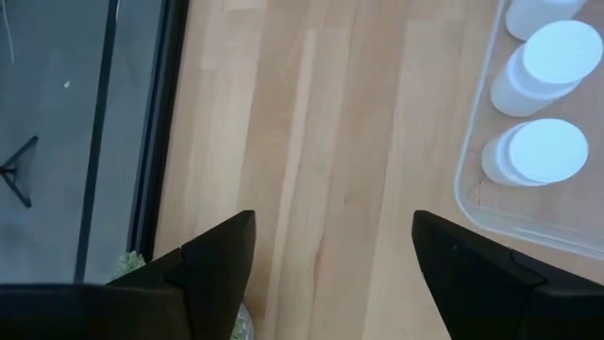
Query: Which side border of the image, right or left, has more space between it and the white bottle at pixel (557, 58)?
Result: left
Query: Reading the picture upward from its lower edge, which comes last, the round cap at pixel (548, 150) or the white bottle at pixel (557, 58)?
Result: the white bottle
